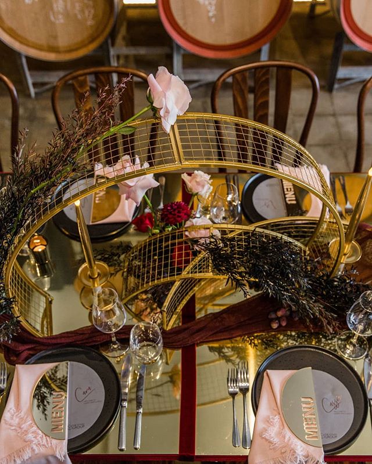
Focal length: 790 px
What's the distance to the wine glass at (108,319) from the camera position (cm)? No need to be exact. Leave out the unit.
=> 190
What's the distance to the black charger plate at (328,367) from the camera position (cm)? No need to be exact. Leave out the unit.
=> 187
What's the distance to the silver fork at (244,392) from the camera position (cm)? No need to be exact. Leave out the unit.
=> 185
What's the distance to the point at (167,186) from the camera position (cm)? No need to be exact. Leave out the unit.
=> 234
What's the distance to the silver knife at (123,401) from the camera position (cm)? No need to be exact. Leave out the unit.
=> 182
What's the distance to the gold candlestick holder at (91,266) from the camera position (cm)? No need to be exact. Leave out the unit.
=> 199
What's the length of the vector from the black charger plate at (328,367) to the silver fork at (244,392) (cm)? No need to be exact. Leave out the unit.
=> 21
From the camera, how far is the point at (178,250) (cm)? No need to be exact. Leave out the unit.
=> 195
